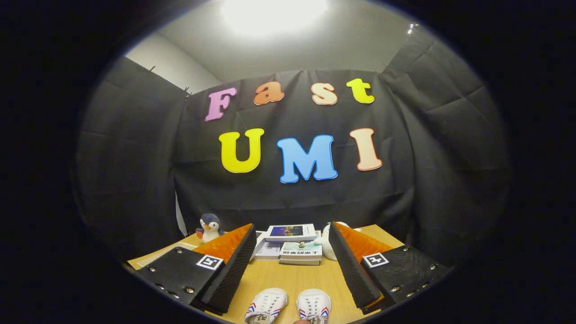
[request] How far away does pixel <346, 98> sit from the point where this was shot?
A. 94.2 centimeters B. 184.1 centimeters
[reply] A. 94.2 centimeters
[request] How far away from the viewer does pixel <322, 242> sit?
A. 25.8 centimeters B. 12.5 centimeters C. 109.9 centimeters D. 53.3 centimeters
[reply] D. 53.3 centimeters
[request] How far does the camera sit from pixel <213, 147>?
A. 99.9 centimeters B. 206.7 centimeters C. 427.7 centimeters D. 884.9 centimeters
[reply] A. 99.9 centimeters
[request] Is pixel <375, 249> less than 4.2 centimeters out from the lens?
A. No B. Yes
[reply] A. No
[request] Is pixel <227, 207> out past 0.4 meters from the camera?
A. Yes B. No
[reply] A. Yes
